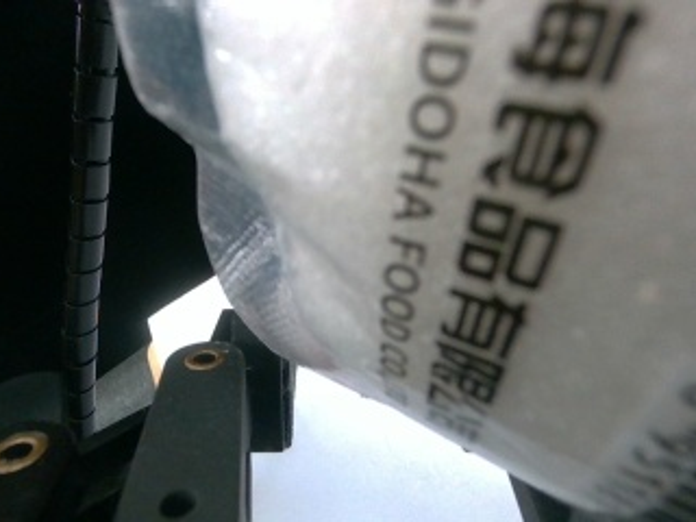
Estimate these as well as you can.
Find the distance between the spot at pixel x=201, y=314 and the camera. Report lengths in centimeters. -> Looking through the camera, the spot at pixel x=201, y=314 is about 37.7cm away.
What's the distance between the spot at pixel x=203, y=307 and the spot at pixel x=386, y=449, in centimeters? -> The distance of the spot at pixel x=203, y=307 from the spot at pixel x=386, y=449 is about 20.3cm.
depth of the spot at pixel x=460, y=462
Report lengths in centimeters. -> In camera coordinates, the spot at pixel x=460, y=462 has a depth of 23.0cm.
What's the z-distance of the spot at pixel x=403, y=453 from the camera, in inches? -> Looking through the camera, the spot at pixel x=403, y=453 is about 9.6in away.
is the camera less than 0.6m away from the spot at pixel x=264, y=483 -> yes
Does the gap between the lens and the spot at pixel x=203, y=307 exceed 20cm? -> yes
